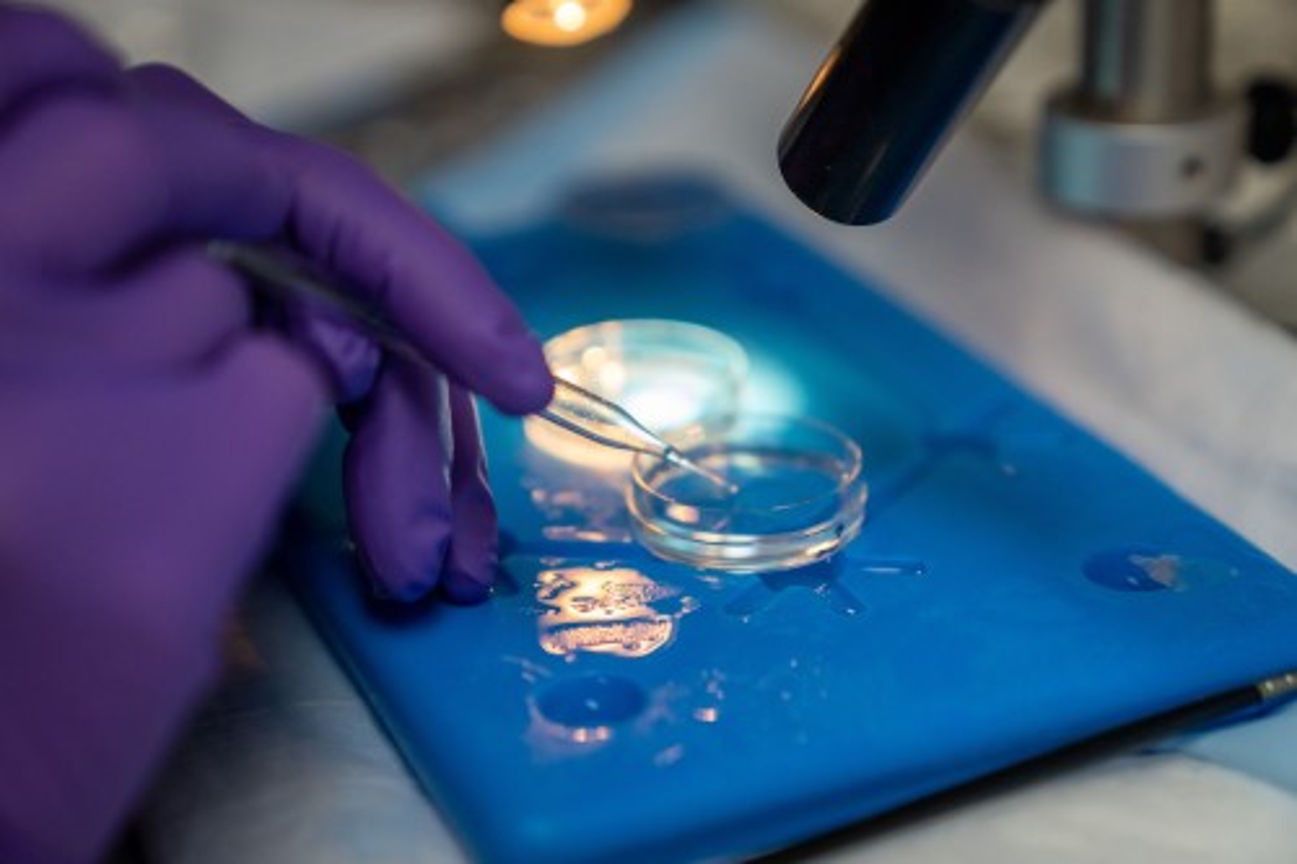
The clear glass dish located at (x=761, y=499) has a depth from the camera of 479 mm.
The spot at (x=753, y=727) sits 420 mm from the camera.
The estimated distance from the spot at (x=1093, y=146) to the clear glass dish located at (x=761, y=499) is 110 mm.
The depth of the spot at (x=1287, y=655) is 437 mm.
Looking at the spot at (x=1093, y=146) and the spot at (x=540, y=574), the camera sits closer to the spot at (x=540, y=574).
